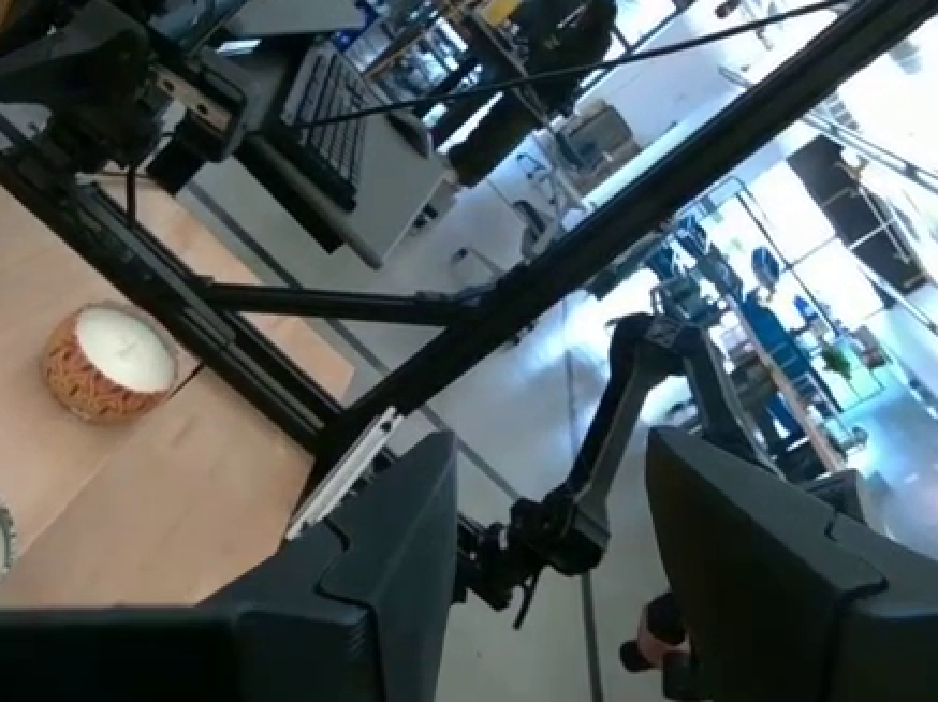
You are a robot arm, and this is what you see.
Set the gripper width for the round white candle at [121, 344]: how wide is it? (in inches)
Looks like 2 inches.
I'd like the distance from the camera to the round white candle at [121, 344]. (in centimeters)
It's 36 centimeters away.
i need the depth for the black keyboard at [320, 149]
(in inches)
37 inches.
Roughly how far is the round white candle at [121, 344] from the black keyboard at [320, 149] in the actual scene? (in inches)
Around 24 inches, point to point.
